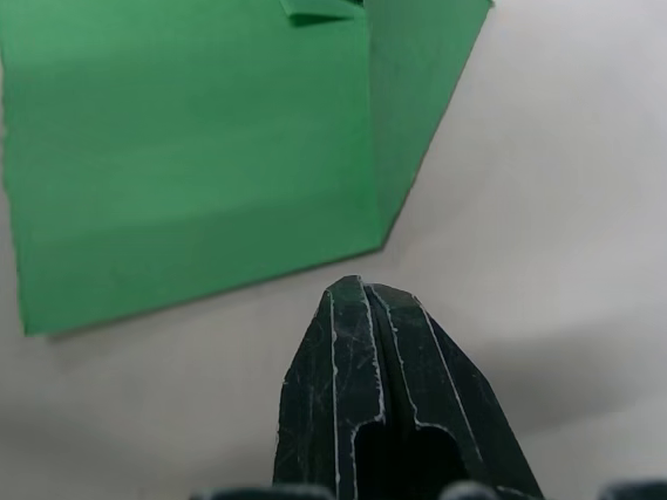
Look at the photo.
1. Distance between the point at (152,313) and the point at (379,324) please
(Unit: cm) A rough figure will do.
6 cm
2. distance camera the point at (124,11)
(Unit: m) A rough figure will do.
0.14 m
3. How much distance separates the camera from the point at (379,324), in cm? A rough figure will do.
7 cm
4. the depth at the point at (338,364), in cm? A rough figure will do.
6 cm
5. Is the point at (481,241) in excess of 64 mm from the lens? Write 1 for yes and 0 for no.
1
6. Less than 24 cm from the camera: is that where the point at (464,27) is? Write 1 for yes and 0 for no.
1
